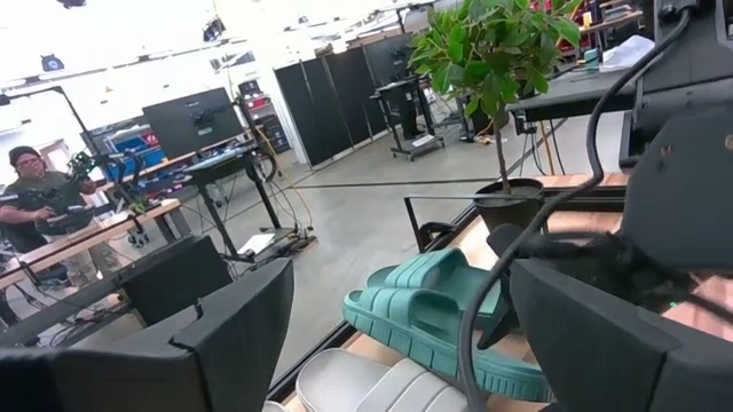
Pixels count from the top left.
What's the lateral misalignment of the teal rubber at pixel (x=408, y=318) relative to the jaws?
A. right: 28 mm
B. left: 28 mm
Answer: A
Would a 110 mm advance of the TCP along its approach vector fall short of the teal rubber at pixel (x=408, y=318)?
A. Yes
B. No
Answer: A
camera view, up or down, to get the fingers pointed at the teal rubber at pixel (x=408, y=318)
A. up
B. down
Answer: B
